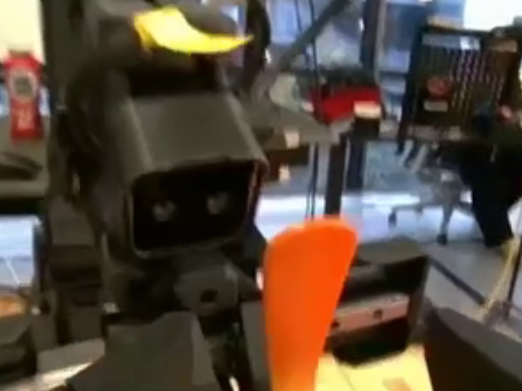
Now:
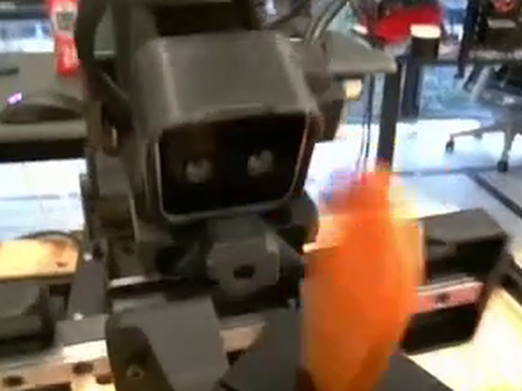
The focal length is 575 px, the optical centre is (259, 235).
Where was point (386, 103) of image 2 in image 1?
[331, 176]
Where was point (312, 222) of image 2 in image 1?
[263, 253]
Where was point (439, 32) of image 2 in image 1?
[380, 112]
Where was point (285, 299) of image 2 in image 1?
[231, 324]
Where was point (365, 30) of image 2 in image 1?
[311, 108]
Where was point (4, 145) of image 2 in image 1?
out of view
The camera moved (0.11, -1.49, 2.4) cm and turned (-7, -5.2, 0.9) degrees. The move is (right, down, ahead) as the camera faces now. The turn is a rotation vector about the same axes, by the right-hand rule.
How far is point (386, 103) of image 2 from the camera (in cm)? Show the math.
In image 1: (331, 176)
Lens distortion: small
Without the rotation = (331, 176) rotated by (7, 5.2, -0.9) degrees = (385, 101)
Shift in y = 101 − 103 = -2 px, too small to triangulate
Depth ≈ 262.8 cm
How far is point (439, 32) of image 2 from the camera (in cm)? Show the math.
In image 1: (380, 112)
Lens distortion: small
Without the rotation = (380, 112) rotated by (7, 5.2, -0.9) degrees = (438, 30)
Shift in y = 30 − 32 = -2 px, too small to triangulate
Depth ≈ 216.5 cm
